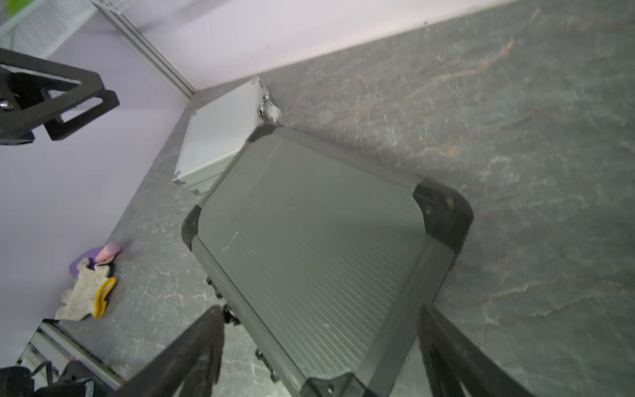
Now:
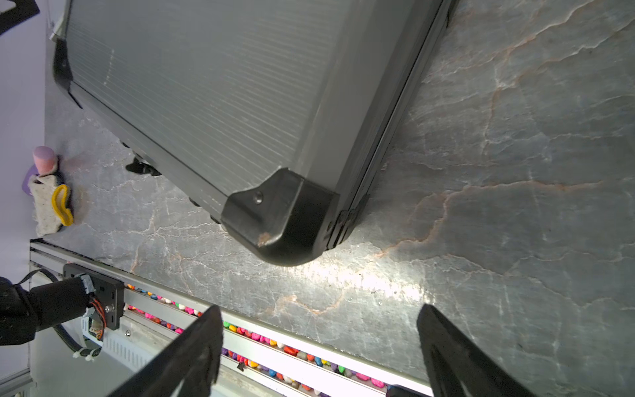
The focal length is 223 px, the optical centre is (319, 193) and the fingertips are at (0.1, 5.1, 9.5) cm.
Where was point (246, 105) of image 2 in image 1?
[329, 315]
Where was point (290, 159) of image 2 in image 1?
[356, 367]
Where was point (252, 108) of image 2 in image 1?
[333, 320]
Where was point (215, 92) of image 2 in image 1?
[308, 296]
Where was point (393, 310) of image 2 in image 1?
out of view
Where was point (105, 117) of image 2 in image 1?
[213, 270]
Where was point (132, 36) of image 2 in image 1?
[255, 231]
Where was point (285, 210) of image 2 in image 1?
out of view
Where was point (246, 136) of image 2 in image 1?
[326, 337]
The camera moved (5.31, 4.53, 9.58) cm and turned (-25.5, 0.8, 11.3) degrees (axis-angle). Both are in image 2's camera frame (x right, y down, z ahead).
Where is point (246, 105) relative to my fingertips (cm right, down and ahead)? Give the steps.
Same point in image 1: (329, 315)
Lens distortion: small, but non-square pixels can throw off triangulation
Estimated depth ≈ 11.3 cm
Right of the camera ≈ -3.7 cm
Down from the camera ≈ -4.2 cm
From the fingertips = (right, down, depth) - fingertips = (-3.7, -4.2, 11.3) - (0.1, 5.1, 9.5) = (-3.8, -9.3, 1.8) cm
Would closing now pinch that exact spot? no
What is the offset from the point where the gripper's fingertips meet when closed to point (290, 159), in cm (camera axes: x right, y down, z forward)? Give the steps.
Same point in image 1: (356, 367)
Lens distortion: small, but non-square pixels can throw off triangulation
Estimated depth ≈ 10.2 cm
Right of the camera = (x - centre x) · depth / focal length = (290 - 319) · 10.2 / 223 = -1.3 cm
Down from the camera = (y - centre y) · depth / focal length = (159 - 193) · 10.2 / 223 = -1.6 cm
From the fingertips = (right, down, depth) - fingertips = (-1.3, -1.6, 10.2) - (0.1, 5.1, 9.5) = (-1.4, -6.7, 0.7) cm
Would closing now pinch that exact spot? no
